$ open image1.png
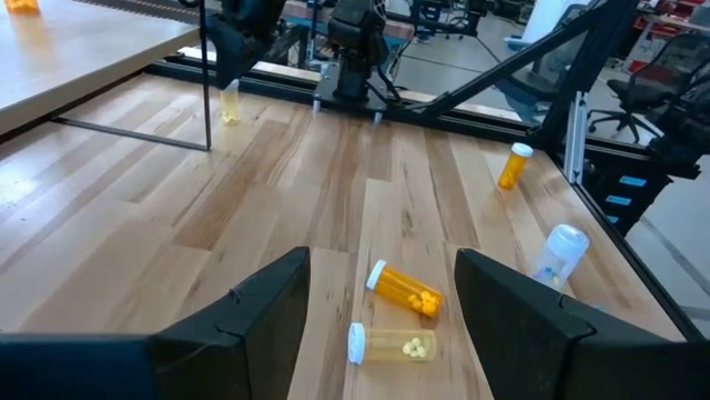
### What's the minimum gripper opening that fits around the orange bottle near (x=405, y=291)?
2.5 cm

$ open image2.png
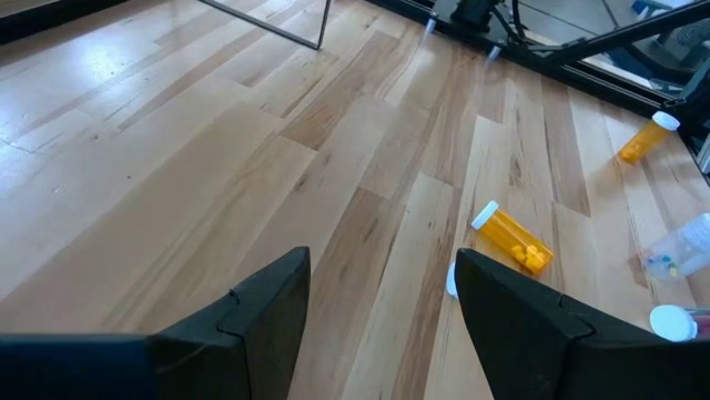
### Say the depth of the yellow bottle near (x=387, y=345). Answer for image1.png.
26.2 cm

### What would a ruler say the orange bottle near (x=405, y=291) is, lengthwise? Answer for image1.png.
6.3 cm

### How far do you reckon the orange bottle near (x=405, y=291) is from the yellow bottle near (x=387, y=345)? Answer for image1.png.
5.4 cm

